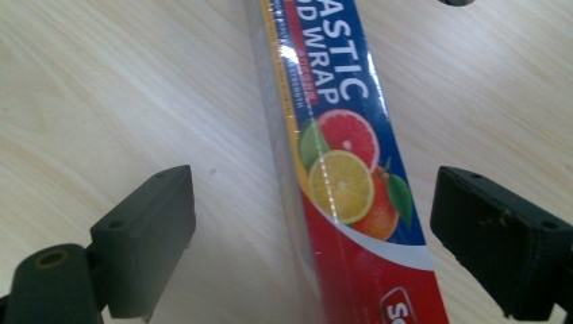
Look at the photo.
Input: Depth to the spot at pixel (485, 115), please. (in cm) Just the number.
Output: 20.0
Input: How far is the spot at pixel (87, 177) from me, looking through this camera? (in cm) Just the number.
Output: 16.5
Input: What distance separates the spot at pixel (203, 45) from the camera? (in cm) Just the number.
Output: 19.1
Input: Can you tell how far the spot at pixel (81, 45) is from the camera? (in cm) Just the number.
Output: 18.3
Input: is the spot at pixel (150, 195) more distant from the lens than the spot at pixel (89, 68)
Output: no
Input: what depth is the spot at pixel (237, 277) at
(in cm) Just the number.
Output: 16.0
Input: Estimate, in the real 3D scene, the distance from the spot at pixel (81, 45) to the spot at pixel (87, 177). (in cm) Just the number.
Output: 8.6
